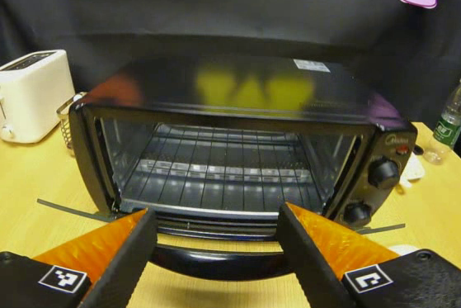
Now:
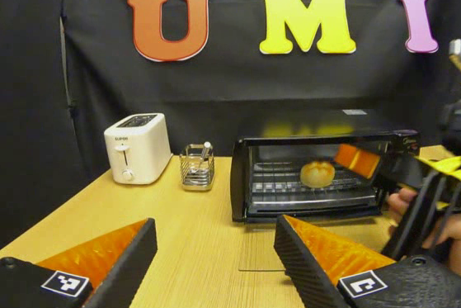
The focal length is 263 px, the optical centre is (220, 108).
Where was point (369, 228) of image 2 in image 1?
hidden
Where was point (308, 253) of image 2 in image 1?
on the gripper
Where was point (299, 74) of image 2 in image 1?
[250, 7]
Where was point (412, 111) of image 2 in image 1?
[391, 75]
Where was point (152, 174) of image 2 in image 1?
[36, 131]
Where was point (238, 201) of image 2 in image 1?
[99, 192]
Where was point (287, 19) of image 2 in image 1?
out of view
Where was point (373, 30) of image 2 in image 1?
out of view
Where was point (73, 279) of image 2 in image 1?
on the gripper
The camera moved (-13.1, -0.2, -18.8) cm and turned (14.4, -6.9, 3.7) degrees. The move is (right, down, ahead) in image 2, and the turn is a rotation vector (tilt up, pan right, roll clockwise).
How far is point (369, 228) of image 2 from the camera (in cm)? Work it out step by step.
Same point in image 1: hidden, so can't triangulate
Estimated depth ≈ 37.0 cm
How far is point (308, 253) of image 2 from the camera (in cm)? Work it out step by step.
Same point in image 1: it moves with the camera, so can't triangulate
Estimated depth ≈ 9.8 cm
